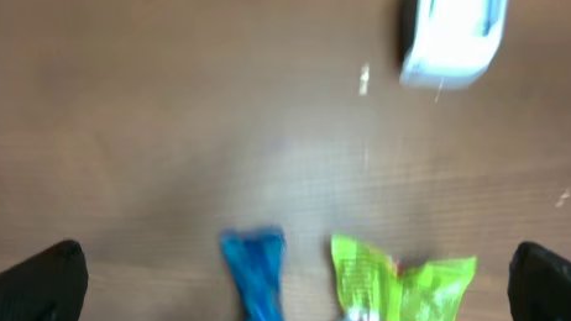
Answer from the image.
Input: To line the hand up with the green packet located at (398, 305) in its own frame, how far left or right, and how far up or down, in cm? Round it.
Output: You'd move 9 centimetres right and 23 centimetres down.
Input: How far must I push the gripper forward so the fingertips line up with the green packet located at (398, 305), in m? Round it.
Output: 0.18 metres along the approach axis.
